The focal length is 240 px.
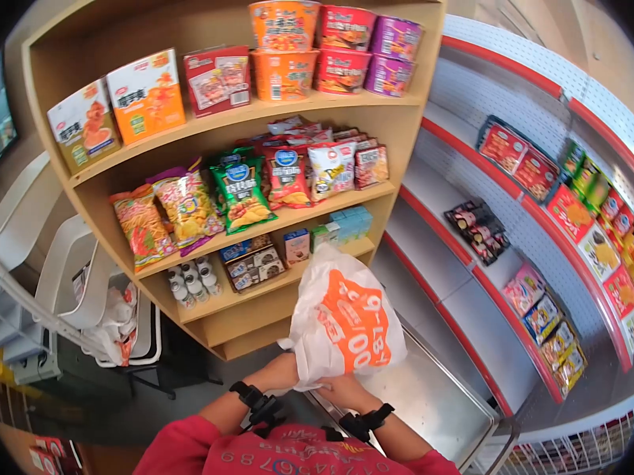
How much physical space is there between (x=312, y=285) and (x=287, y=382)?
21.7 centimetres

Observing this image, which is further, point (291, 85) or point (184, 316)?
point (184, 316)

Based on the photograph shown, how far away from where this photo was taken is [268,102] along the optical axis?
41.3 cm

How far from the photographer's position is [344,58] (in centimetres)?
39.4

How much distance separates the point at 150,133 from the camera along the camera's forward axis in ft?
1.063

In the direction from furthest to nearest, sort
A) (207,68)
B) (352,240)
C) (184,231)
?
1. (352,240)
2. (184,231)
3. (207,68)

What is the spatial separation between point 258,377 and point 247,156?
58.1cm

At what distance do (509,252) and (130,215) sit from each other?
1269 millimetres

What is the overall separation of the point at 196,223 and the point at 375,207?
2.112ft

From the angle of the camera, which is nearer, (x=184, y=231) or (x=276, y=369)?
(x=276, y=369)

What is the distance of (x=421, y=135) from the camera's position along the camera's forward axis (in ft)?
3.573

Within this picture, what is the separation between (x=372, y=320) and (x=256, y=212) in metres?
0.373

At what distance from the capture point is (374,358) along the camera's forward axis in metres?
0.423

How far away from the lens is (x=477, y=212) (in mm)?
824

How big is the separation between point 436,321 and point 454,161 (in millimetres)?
932

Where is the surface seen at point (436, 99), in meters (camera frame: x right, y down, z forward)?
(0.555, -0.652, 0.905)

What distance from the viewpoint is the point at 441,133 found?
2.224 ft

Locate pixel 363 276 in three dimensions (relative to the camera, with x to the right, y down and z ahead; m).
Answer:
(0.101, 0.084, 0.518)

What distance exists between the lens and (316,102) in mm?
430

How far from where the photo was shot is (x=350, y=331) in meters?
0.417

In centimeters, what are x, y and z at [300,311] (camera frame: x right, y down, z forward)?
(-3.5, 15.3, 49.0)

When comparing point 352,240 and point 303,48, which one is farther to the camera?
point 352,240

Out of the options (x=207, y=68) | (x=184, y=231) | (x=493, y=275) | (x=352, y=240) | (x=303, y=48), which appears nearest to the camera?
(x=207, y=68)
